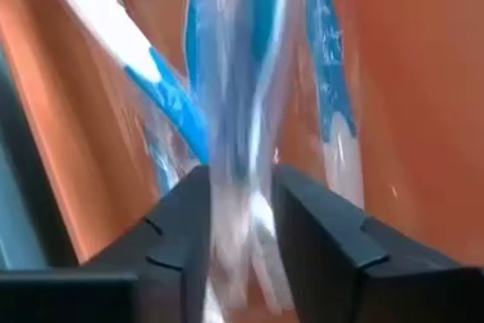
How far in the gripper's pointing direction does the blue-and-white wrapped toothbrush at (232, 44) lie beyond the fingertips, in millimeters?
16 millimeters
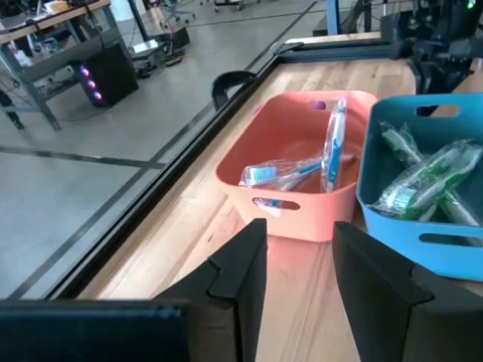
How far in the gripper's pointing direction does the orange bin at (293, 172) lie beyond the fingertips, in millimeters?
237 millimeters
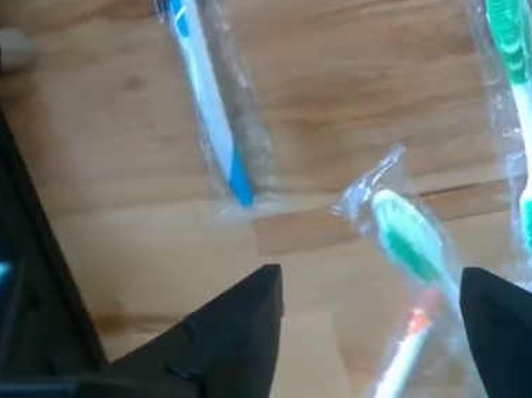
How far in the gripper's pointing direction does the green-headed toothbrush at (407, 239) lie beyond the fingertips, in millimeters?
28 millimeters
